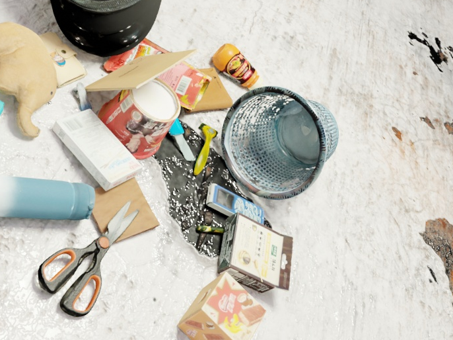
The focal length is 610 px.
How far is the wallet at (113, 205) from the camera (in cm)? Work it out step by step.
Opposite edges: (92, 218), (145, 198)
Actual size parallel to the image plane ≈ 9.7 cm
Apparent size = sqrt((145 - 92)^2 + (218 - 198)^2) = 57 px
Distance from the camera = focal length * actual size / apparent size = 610 * 9.7 / 57 = 103.8 cm
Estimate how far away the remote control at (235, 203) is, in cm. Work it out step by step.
Opposite edges: (207, 193), (264, 221)
Actual size parallel to the image plane ≈ 12.4 cm
Apparent size = sqrt((264 - 207)^2 + (221 - 193)^2) = 64 px
Distance from the camera = focal length * actual size / apparent size = 610 * 12.4 / 64 = 118.2 cm
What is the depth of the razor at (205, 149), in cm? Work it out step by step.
Opposite edges: (204, 123), (196, 175)
Actual size parallel to the image plane ≈ 10.7 cm
Apparent size = sqrt((204 - 196)^2 + (175 - 123)^2) = 53 px
Distance from the camera = focal length * actual size / apparent size = 610 * 10.7 / 53 = 123.2 cm
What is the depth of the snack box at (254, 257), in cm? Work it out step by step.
Opposite edges: (254, 220), (254, 290)
Actual size parallel to the image plane ≈ 12.8 cm
Apparent size = 290 - 220 = 70 px
Distance from the camera = focal length * actual size / apparent size = 610 * 12.8 / 70 = 111.5 cm
